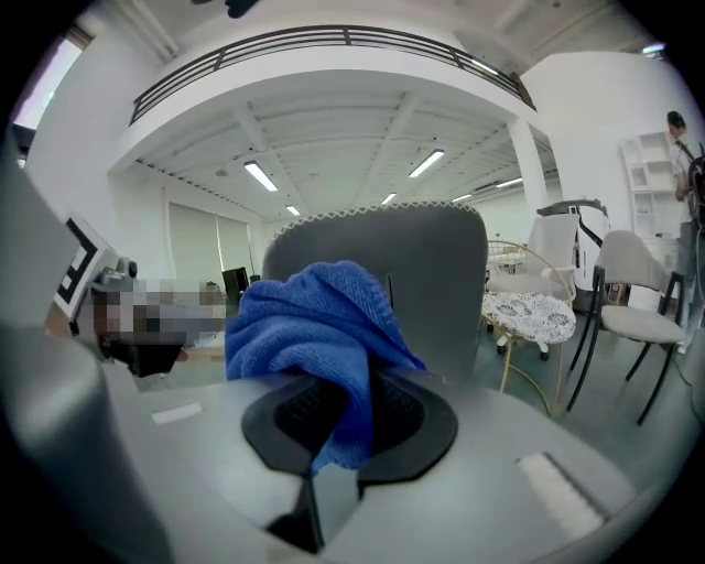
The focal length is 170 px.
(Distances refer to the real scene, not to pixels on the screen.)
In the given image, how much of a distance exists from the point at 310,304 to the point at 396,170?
4.421m

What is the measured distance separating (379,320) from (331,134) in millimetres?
2985

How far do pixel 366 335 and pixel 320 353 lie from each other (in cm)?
2.7

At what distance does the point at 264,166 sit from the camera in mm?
2528

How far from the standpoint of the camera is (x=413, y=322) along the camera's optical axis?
8.91 inches

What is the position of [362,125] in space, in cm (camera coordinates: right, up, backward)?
(11.6, 222.7, -188.6)

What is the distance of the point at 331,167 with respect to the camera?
312.7cm

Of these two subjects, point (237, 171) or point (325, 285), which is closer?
point (325, 285)

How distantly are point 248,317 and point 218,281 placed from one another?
4835mm

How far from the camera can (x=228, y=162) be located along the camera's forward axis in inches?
81.26

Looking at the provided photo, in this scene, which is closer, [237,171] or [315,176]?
[237,171]

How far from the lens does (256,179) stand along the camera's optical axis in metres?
2.924

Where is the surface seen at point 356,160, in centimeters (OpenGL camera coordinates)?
(2.9, 240.7, -293.6)

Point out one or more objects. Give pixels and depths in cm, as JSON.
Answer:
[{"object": "bunched blue cloth", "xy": [307, 320], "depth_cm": 8.6}]

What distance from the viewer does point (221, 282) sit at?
12.025 feet

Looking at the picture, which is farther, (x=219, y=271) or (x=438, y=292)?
(x=219, y=271)

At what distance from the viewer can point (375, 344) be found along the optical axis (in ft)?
0.290

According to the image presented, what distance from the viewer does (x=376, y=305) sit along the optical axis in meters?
0.087
